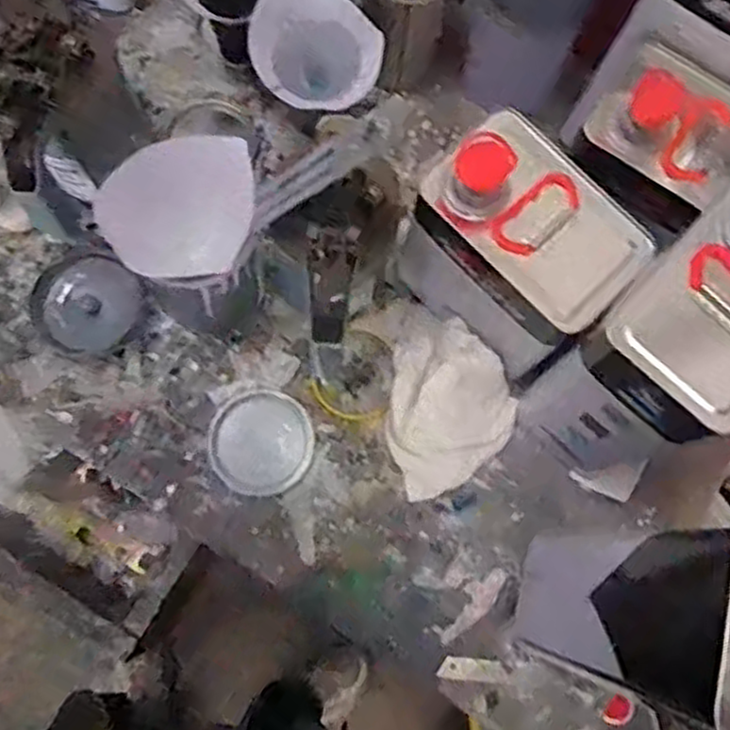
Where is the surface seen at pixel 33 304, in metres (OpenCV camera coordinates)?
(-0.310, -0.057, 0.698)

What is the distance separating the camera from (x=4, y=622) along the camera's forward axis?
137.3 centimetres

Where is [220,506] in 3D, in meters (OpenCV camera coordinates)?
(-0.131, 0.129, 0.678)

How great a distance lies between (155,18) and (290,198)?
0.39m

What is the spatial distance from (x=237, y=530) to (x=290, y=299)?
0.22 metres

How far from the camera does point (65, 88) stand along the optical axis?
0.59 meters

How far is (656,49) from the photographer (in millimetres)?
586

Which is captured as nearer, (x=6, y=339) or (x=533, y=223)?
(x=533, y=223)

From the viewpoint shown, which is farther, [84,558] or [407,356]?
[84,558]

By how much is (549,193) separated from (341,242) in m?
0.16

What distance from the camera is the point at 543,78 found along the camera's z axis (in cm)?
72.4

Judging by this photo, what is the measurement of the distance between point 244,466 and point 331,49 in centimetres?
44.0

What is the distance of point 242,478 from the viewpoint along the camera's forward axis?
2.226ft

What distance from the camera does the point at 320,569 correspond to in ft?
2.21

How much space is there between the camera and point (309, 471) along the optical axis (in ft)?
2.27

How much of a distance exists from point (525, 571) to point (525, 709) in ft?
0.38

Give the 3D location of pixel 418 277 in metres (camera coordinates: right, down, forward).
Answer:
(0.049, -0.080, 0.689)

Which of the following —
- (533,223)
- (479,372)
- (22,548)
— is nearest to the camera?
(533,223)

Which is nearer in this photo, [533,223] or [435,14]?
[533,223]

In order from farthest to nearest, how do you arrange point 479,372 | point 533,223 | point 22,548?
point 22,548 > point 479,372 > point 533,223

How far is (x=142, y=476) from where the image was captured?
68.4 cm

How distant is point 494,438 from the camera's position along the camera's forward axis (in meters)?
0.69

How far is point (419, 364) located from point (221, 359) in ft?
0.61
